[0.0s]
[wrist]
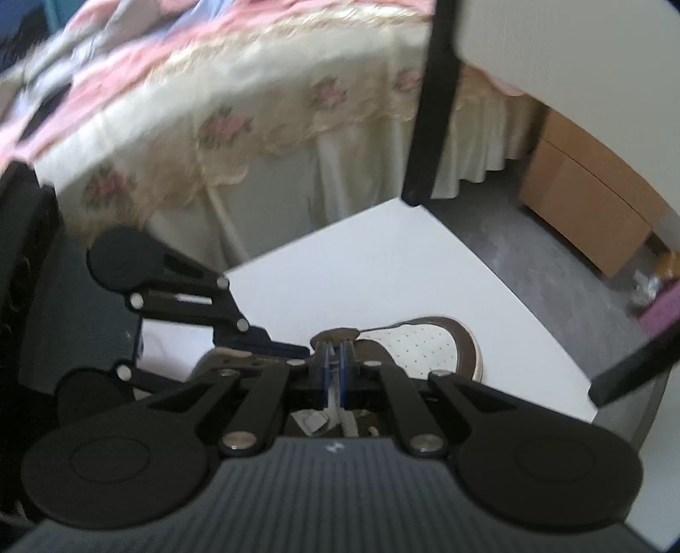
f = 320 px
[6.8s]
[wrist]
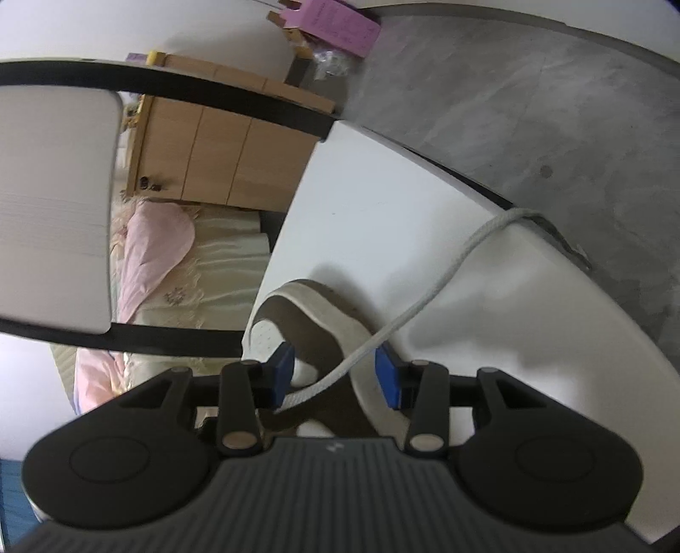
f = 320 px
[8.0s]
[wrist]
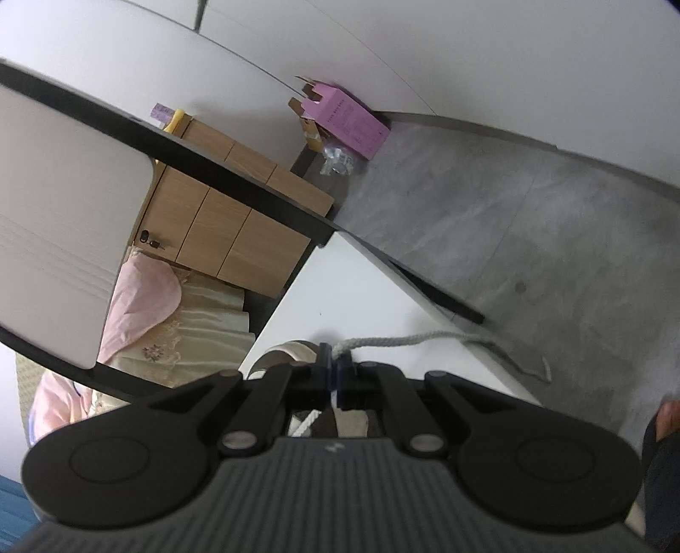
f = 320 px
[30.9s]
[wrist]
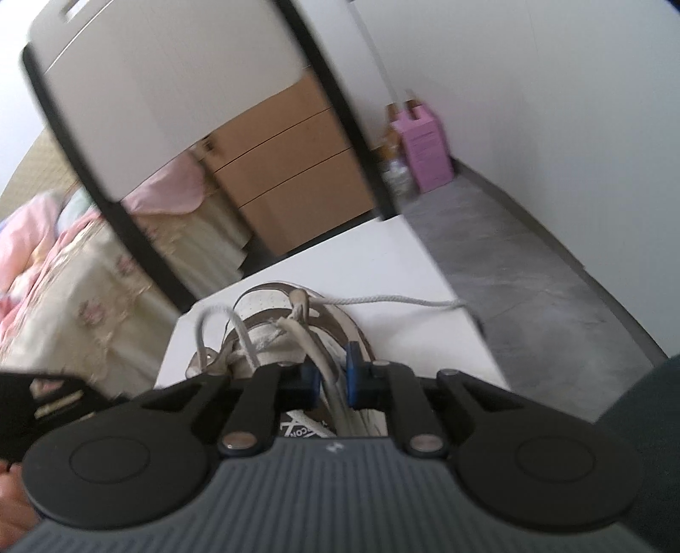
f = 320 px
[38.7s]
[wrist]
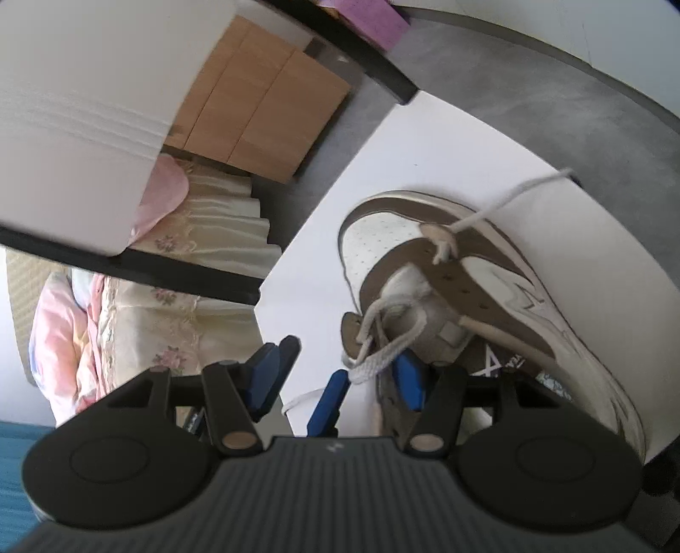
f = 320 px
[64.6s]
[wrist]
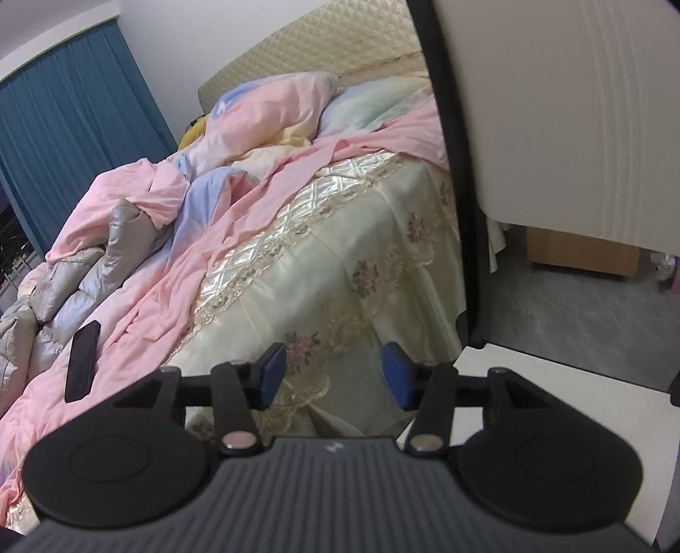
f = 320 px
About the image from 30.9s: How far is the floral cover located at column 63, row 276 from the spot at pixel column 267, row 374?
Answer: 0.578 meters
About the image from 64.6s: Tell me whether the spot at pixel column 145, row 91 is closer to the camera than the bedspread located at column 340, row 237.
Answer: no
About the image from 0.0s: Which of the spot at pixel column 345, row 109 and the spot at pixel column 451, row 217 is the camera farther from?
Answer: the spot at pixel column 451, row 217
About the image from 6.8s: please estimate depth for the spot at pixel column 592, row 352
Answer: 0.096 meters
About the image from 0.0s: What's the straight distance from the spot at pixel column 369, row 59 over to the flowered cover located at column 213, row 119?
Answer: 0.248 meters
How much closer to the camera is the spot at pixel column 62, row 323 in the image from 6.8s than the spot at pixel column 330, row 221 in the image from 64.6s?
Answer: 0.190 meters
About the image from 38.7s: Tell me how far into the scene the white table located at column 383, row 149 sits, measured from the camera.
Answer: 0.302 meters
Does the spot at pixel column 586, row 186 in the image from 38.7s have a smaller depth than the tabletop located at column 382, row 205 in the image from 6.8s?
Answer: no
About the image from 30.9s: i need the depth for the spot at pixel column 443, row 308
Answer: 0.256 meters
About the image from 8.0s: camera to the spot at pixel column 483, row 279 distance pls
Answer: 0.606 meters
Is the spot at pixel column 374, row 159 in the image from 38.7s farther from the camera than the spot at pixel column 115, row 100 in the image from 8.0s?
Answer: no
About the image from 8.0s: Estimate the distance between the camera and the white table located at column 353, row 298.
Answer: 0.268 meters
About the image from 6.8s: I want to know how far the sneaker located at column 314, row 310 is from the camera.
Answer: 0.204 meters
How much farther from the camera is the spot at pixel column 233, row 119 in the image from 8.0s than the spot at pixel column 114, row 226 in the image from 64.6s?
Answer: 0.638 meters
